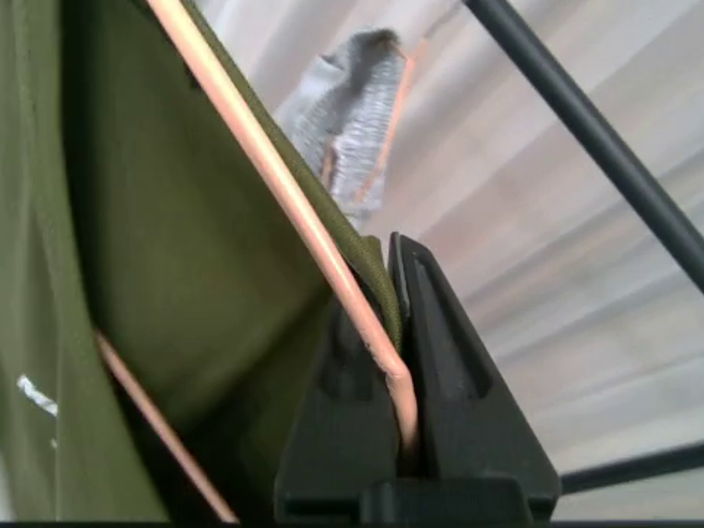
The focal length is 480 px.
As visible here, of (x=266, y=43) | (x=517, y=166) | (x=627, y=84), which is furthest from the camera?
(x=266, y=43)

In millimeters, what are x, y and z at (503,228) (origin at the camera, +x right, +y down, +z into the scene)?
(345, -83, 1088)

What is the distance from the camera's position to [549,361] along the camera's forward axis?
1165mm

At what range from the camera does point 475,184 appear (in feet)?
3.549

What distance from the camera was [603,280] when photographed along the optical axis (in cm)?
100.9

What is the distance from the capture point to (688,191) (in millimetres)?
849

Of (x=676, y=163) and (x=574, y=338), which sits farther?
(x=574, y=338)

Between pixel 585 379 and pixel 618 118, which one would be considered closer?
pixel 618 118

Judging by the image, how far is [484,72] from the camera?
97.4cm

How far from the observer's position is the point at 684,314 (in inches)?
37.18

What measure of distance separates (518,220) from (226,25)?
0.995 meters

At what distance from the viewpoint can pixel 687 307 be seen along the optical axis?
935 millimetres

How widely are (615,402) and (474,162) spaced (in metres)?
0.651

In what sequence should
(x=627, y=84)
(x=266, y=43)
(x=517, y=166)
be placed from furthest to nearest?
(x=266, y=43) → (x=517, y=166) → (x=627, y=84)

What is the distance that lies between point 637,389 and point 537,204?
1.570 feet

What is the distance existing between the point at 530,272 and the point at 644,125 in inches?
15.04

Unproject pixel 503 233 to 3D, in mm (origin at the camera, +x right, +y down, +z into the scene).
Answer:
(346, -70, 1093)

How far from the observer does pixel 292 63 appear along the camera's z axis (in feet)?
4.142

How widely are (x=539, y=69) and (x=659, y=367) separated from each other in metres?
0.907

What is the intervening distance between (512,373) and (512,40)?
3.346 feet

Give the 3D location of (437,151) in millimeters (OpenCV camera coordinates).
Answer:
(197, -262, 1105)

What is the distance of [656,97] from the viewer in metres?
0.819

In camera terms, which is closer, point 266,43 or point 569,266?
point 569,266
